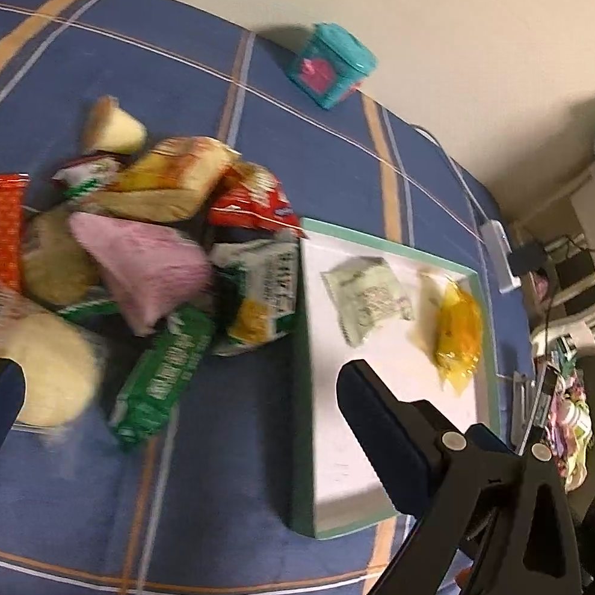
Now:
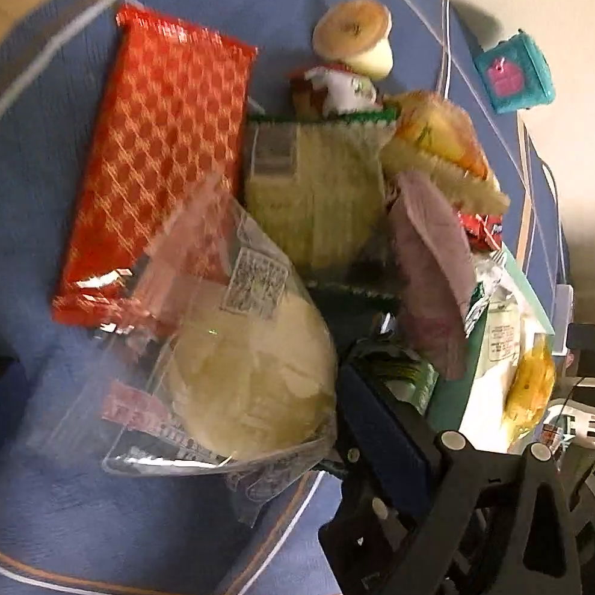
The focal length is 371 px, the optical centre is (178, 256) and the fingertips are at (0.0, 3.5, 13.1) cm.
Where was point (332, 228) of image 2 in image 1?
[62, 270]
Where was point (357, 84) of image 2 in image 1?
[95, 165]
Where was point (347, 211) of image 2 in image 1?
[68, 256]
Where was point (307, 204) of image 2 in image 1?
[47, 261]
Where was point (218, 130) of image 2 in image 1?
[1, 236]
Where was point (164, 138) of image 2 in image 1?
out of view
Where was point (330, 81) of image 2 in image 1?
[68, 174]
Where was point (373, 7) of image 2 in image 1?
[103, 102]
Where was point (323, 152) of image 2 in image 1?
[53, 226]
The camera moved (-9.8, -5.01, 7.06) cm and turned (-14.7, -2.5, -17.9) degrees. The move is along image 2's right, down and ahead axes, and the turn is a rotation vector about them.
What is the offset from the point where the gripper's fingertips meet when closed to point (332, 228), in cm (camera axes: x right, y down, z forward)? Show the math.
In image 1: (62, 270)
Lens distortion: small
Without the rotation = (62, 270) rotated by (14.7, 2.5, 17.9) degrees = (92, 140)
Shift in x = 92 − 332 = -240 px
Pixels from centre = 92 − 178 = -86 px
Depth = (focal length × move right − pixels from centre × move ahead) ÷ shift = (371 × (-9.8) − (-86) × 7.06) ÷ (-240) = (-3635.8 − (-607.16)) ÷ (-240) = -3028.64 ÷ (-240) = 12.6 cm
Right of the camera ≈ 5.6 cm
Down from the camera ≈ -1.0 cm
Offset = (right, down, depth) − fingertips = (5.6, -1.0, 12.6) − (0.0, 3.5, 13.1) = (5.6, -4.5, -0.5) cm
Would the fingertips close on that exact spot? no
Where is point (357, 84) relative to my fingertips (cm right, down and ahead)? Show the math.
In image 1: (95, 165)
Lens distortion: too large to triangulate
Depth by eye ≈ 14.3 cm
Right of the camera ≈ 8.2 cm
Down from the camera ≈ -7.9 cm
Offset = (right, down, depth) − fingertips = (8.2, -7.9, 14.3) − (0.0, 3.5, 13.1) = (8.2, -11.4, 1.2) cm
Would the fingertips close on that exact spot? no
